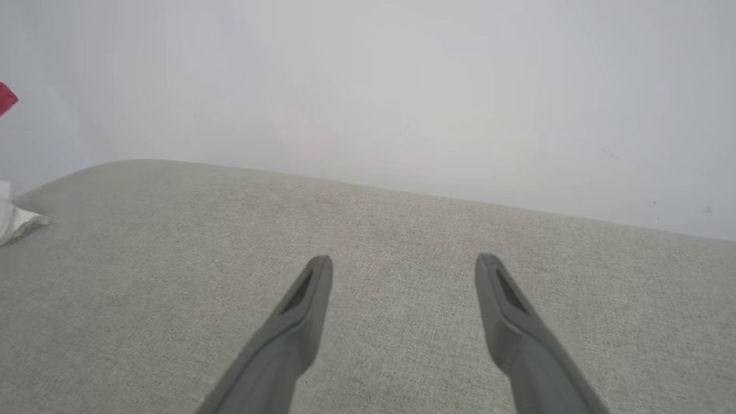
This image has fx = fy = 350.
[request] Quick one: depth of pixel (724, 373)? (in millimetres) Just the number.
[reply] 182
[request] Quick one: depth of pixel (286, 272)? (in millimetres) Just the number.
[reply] 279
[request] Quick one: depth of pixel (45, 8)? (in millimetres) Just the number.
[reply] 667
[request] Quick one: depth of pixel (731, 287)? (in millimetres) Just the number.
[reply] 241
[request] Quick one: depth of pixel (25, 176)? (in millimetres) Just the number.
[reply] 843
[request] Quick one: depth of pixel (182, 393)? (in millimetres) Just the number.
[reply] 203
